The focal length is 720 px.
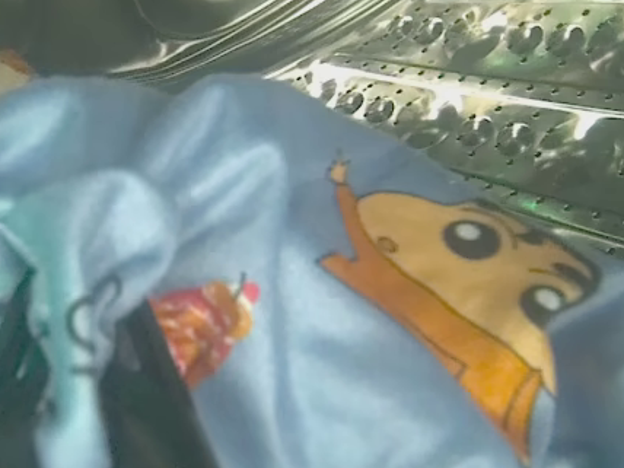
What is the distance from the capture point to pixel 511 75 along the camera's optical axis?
329mm

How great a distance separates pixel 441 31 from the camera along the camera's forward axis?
1.163ft

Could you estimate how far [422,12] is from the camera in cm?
36.3

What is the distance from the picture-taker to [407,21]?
366 mm

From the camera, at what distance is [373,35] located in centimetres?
37.4

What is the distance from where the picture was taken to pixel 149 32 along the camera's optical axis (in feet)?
1.19

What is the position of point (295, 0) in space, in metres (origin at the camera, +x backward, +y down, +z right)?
(-0.377, -0.120, -0.007)

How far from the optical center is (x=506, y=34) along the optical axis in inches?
13.15

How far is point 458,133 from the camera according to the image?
334 mm

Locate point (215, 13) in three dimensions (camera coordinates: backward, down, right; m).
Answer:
(-0.370, -0.114, -0.048)

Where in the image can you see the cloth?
(331,346)
